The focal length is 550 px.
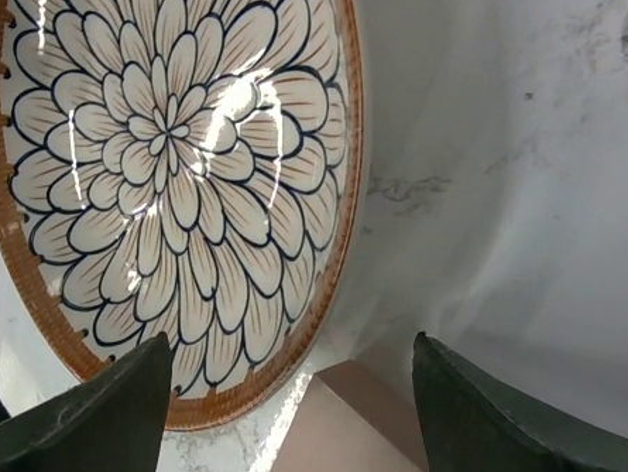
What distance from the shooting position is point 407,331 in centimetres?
16.5

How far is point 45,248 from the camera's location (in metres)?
0.244

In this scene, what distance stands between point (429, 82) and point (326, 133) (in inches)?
1.21

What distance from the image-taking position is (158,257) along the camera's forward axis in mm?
219

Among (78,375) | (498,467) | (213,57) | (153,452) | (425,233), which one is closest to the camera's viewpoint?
(498,467)

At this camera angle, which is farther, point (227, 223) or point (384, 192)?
point (227, 223)

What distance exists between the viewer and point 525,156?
5.44 inches

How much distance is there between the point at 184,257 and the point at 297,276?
0.061 meters

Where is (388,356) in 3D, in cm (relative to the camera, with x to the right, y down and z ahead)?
(2.3, 3.8, 17.0)

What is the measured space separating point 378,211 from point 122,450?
0.318 ft

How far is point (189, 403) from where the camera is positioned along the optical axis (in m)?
0.184

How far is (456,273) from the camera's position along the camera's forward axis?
0.153 m

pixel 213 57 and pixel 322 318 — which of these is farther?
pixel 213 57

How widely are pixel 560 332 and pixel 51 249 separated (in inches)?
8.26

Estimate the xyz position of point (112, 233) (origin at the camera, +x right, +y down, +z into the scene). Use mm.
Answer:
(-87, -1, 236)

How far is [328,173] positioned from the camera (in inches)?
6.26

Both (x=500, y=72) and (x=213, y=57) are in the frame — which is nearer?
(x=500, y=72)

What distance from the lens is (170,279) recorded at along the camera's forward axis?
8.46 inches

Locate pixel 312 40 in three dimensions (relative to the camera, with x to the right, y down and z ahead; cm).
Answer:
(-0.1, -5.4, 15.6)

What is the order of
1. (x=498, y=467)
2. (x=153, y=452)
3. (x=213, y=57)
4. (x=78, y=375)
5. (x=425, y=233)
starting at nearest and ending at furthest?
(x=498, y=467) < (x=153, y=452) < (x=425, y=233) < (x=213, y=57) < (x=78, y=375)

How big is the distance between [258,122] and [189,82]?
0.036 metres

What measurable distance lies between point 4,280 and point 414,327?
11.22 inches

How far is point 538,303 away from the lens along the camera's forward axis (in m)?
0.140
